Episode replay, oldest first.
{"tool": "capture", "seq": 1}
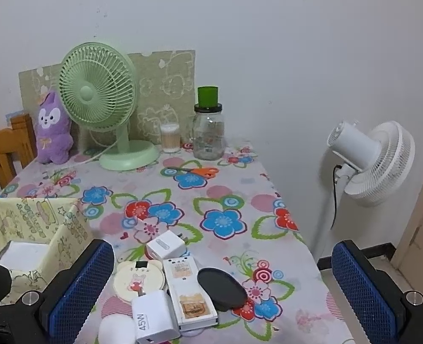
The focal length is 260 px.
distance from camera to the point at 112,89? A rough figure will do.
0.51 meters.

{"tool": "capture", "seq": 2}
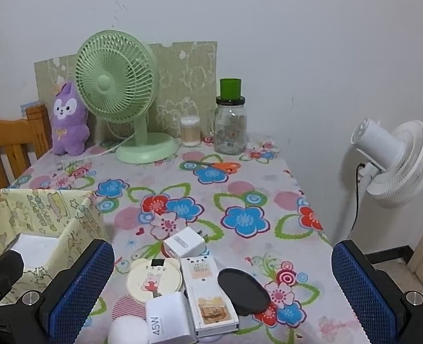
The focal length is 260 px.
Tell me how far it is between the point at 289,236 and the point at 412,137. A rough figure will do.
0.53 meters.

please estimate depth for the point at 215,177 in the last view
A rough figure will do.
0.56 meters.

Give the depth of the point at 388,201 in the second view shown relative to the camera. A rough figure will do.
0.61 meters.

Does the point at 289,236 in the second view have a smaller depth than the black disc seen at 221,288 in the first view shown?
Nope.

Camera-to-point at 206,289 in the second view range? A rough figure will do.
0.27 meters.

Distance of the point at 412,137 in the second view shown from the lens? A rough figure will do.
0.58 meters.

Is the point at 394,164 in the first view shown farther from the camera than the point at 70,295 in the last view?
Yep.

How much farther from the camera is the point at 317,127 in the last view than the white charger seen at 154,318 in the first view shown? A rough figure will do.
0.53 meters.

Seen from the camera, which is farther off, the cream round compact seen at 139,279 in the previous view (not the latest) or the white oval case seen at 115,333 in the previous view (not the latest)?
The cream round compact.

